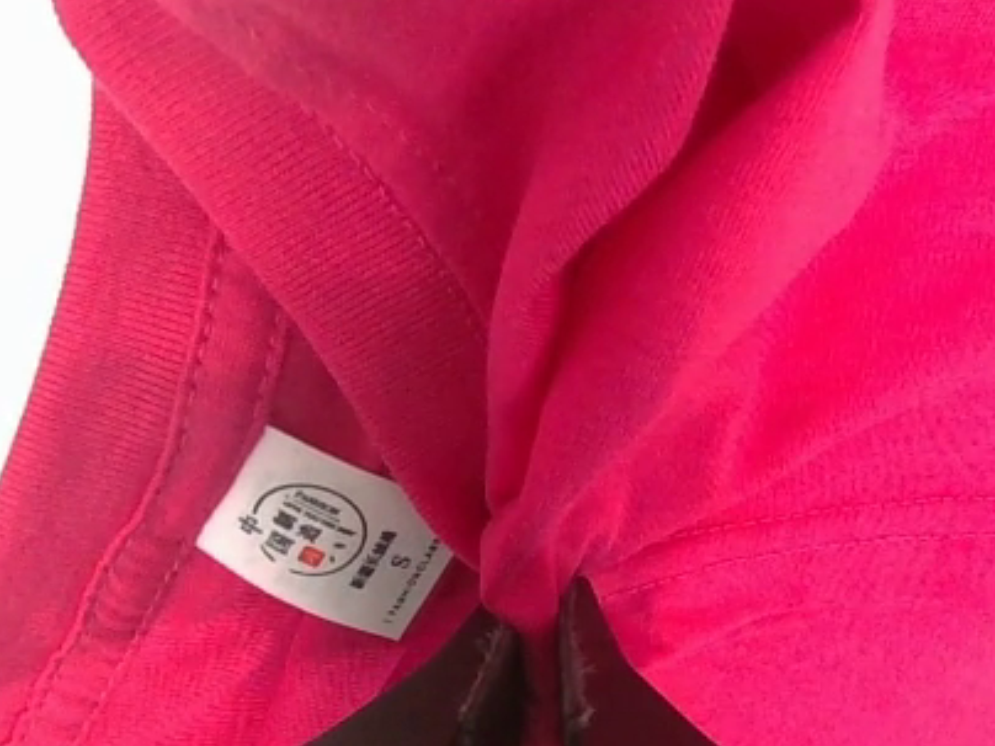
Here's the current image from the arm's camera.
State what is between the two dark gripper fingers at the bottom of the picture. Bunched pinkish-red fabric
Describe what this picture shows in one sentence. A dark gripper is pinching a bright pinkish-red garment with a ribbed neckline and a white size S label, with a bit of white background at the left.
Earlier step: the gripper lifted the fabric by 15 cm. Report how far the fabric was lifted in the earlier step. 15 cm
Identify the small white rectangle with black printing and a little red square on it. It is a clothing label.
how far left or right do the fingers have to go to be in line with the white size label at column 314, row 535
Answer in centimeters. Answer in a sentence. Seen from the wrist camera, the white size label at column 314, row 535 is offset from the fingertips by 3.1 cm left.
